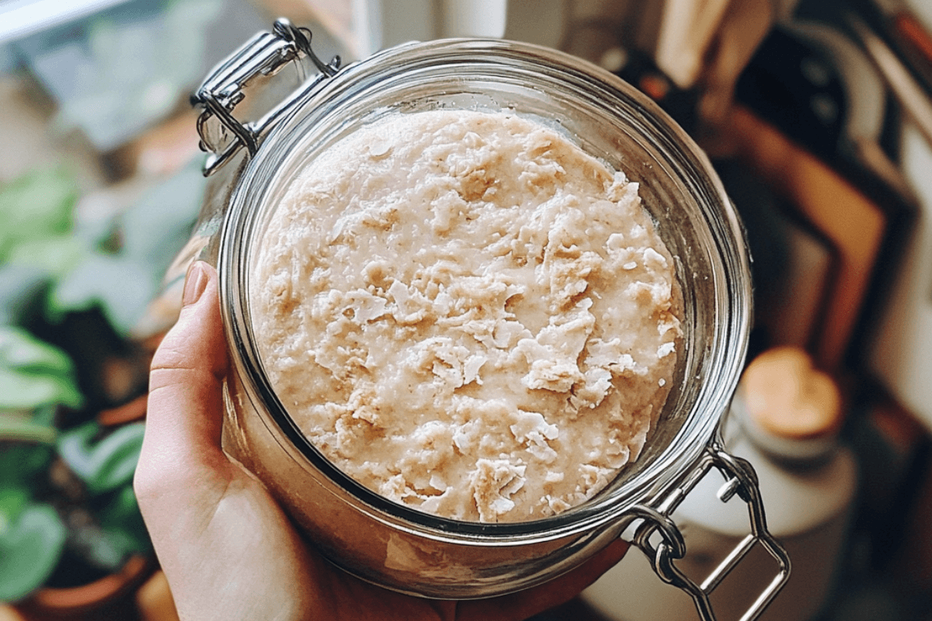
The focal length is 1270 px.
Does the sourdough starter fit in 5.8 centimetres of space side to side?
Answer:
Nope.
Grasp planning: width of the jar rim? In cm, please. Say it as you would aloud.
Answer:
Eleven centimetres.
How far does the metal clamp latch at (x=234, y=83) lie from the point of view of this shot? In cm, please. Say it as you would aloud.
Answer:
Twenty-nine centimetres.
